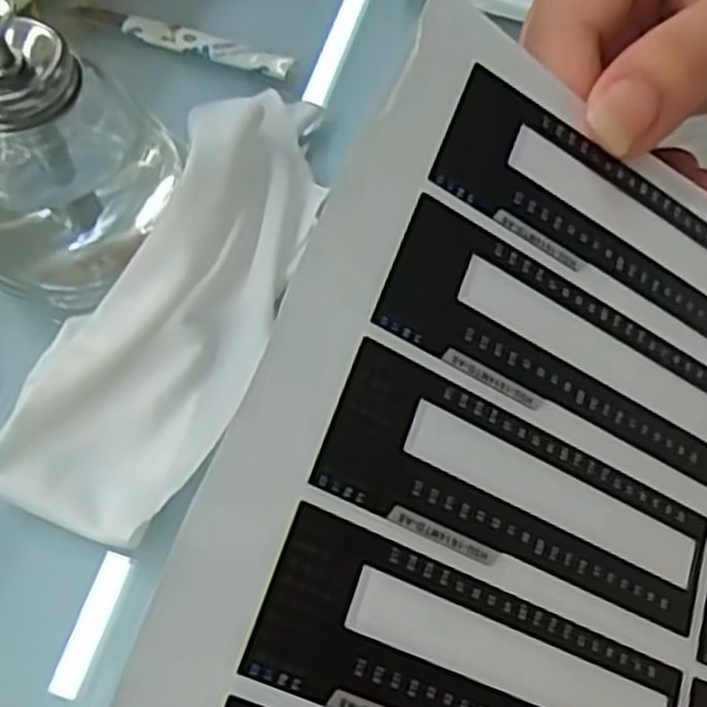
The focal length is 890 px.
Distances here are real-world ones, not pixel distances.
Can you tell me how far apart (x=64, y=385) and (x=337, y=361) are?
0.157 meters

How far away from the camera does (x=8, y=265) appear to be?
311 millimetres

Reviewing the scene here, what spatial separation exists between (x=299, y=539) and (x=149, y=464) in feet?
0.490

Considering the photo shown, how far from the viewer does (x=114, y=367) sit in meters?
0.296

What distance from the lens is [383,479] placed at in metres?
0.160

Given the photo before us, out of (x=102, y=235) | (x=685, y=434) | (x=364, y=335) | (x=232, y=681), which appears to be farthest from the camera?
(x=102, y=235)

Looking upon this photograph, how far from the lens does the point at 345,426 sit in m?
0.160

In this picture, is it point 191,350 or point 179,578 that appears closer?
point 179,578

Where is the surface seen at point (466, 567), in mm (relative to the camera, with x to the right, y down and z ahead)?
(21, 39, 163)

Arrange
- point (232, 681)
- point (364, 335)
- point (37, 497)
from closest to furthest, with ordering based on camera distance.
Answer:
point (232, 681)
point (364, 335)
point (37, 497)

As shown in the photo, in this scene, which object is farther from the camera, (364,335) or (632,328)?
(632,328)

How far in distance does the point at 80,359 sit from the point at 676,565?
0.197 meters

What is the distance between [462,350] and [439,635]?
0.174ft

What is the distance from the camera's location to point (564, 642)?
167 millimetres

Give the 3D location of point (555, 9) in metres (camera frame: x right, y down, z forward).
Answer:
(0.046, -0.079, 0.202)

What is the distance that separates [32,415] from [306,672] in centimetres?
17.3

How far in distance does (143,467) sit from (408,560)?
0.152m

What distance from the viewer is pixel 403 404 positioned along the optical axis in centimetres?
16.5

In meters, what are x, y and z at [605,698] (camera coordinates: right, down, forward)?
(0.048, 0.065, 0.168)

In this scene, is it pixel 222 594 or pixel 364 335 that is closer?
pixel 222 594

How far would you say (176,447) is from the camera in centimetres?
29.4

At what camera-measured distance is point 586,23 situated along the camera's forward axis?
20.0cm

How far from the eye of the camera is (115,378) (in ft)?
0.973
